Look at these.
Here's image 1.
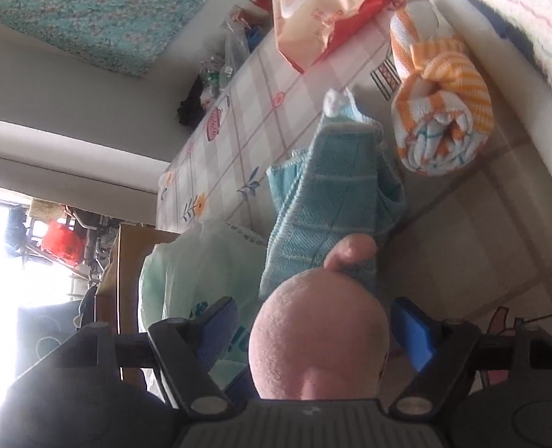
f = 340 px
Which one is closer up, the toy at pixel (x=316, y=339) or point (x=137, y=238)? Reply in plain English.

Out of the toy at pixel (x=316, y=339) and point (x=137, y=238), closest to the camera is the toy at pixel (x=316, y=339).

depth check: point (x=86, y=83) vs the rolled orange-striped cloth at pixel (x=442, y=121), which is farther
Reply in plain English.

Of point (x=86, y=83) and the rolled orange-striped cloth at pixel (x=442, y=121), the camera is farther from point (x=86, y=83).

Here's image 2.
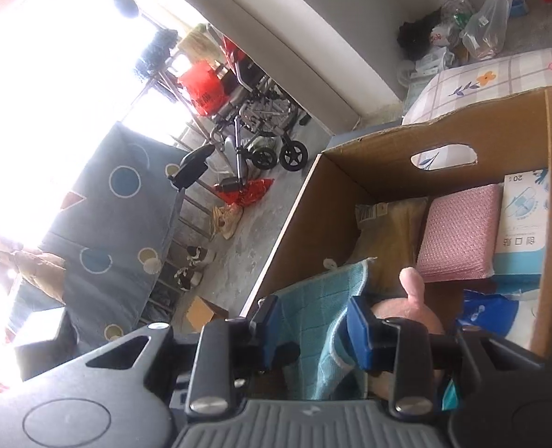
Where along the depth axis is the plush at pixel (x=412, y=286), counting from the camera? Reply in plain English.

Measured from the camera, the plush at pixel (x=412, y=286) is 0.264m away.

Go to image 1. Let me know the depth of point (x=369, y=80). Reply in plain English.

Along the camera's viewing axis, point (x=369, y=80) is 0.257m out.

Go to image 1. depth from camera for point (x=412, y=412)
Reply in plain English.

Seen from the camera, point (x=412, y=412) lies at a depth of 0.053m.

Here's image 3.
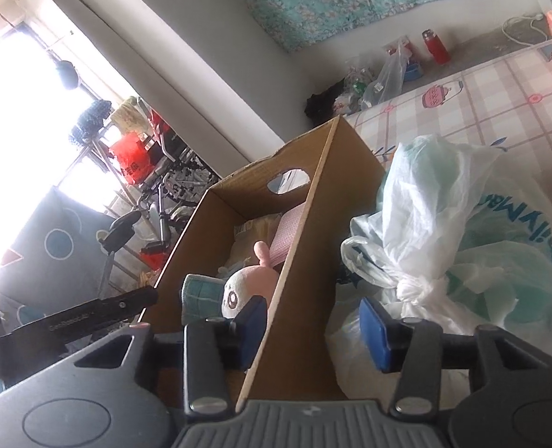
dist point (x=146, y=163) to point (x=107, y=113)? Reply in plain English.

The distance from point (x=146, y=163) to point (x=107, y=113) is 0.555m.

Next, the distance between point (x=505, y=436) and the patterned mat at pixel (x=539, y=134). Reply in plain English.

The distance from point (x=505, y=436) to the patterned mat at pixel (x=539, y=134) is 0.399m.

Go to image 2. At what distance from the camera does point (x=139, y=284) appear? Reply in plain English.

Relative to the camera, point (x=139, y=284) sits at a depth of 2.202m.

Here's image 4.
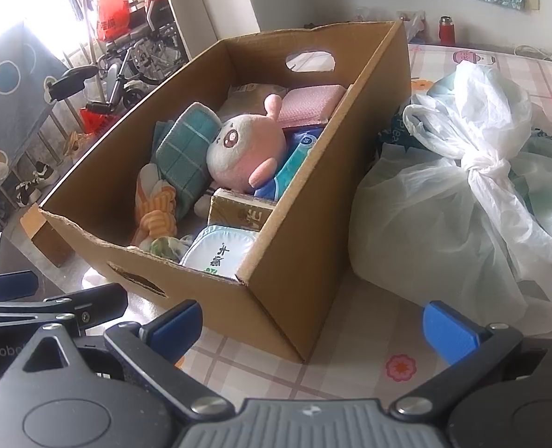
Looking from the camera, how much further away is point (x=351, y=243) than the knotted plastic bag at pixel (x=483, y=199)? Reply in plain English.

The depth of point (x=351, y=243) exceeds that of the knotted plastic bag at pixel (x=483, y=199) by 0.072m.

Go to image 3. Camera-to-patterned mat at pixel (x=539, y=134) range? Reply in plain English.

Relative to the camera, the patterned mat at pixel (x=539, y=134) sits at a depth of 0.308m.

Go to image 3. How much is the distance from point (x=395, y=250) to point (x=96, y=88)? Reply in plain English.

The distance separating point (x=395, y=250) and point (x=96, y=88) is roughly 3.099m.

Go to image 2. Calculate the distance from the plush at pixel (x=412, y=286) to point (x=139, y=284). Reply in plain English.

The estimated distance from point (x=139, y=284) to the plush at pixel (x=412, y=286) is 2.221m.

